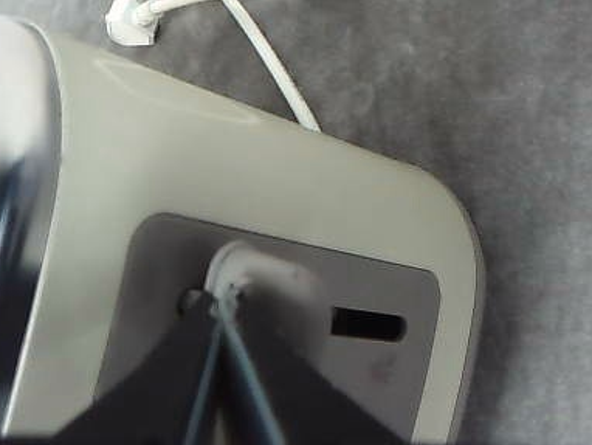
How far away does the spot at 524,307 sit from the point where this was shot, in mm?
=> 240 mm.
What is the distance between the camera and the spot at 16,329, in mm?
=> 122 mm.
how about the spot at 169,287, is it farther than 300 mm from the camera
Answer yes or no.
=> No.
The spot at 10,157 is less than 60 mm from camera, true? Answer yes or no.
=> No.
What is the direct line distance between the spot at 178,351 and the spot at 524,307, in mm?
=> 165 mm.
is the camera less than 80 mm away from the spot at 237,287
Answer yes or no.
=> No.
